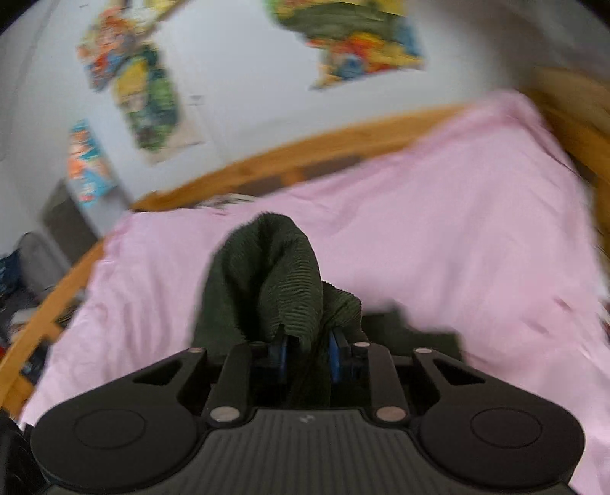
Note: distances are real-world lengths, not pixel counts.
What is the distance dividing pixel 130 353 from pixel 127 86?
78.2cm

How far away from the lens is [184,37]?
49.2 cm

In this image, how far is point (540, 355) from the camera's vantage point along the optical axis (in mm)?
188

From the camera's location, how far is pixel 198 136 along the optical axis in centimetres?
69.0

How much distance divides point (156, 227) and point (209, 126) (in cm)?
30.4

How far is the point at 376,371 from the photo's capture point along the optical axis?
0.244 feet

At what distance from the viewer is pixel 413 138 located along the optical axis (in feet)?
1.55

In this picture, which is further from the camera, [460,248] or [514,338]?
[460,248]

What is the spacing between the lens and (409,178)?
0.45 meters

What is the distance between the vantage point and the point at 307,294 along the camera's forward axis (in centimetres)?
13.1

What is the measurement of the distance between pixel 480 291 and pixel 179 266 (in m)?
0.60

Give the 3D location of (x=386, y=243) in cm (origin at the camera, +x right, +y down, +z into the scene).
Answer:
(11.5, -3.4, 41.3)

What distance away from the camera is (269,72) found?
52.6 cm

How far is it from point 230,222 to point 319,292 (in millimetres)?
560

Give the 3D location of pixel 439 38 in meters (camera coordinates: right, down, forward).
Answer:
(0.252, -0.442, 0.372)

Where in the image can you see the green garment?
(267, 274)

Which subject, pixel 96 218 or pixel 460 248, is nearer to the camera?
pixel 460 248

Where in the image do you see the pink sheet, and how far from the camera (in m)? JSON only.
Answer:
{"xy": [419, 209], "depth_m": 0.397}
